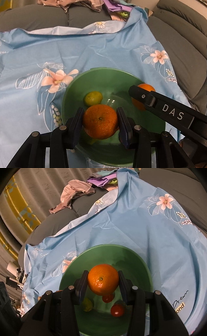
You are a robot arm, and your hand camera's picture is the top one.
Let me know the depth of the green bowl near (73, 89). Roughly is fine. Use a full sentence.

The camera sees the green bowl near (73, 89) at a depth of 18 centimetres.

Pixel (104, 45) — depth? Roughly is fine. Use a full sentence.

Seen from the camera, pixel (104, 45) lies at a depth of 43 centimetres.

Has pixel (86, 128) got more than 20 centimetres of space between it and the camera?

no

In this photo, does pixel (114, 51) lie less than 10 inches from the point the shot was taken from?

no

